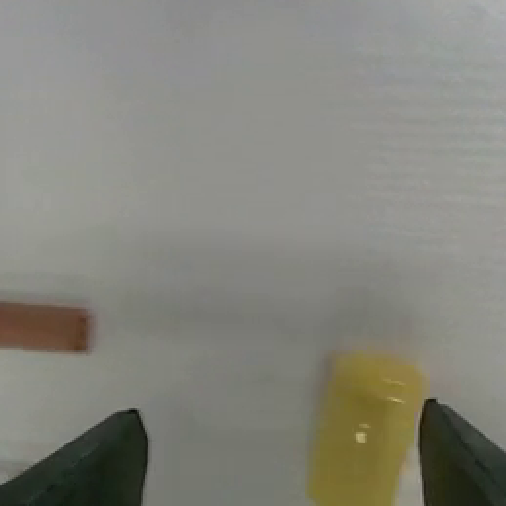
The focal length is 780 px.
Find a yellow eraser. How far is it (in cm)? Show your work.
Location: (376, 391)
Edge pixels: (317, 433), (404, 455)
Apparent size = sqrt((404 - 317)**2 + (455 - 433)**2) = 90 px
True size ~ 2.4 cm
Depth = focal length * true size / apparent size = 780 * 2.4 / 90 = 20.8 cm
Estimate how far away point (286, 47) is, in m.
0.185
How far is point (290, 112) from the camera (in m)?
0.189
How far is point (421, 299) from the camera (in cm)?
19.7
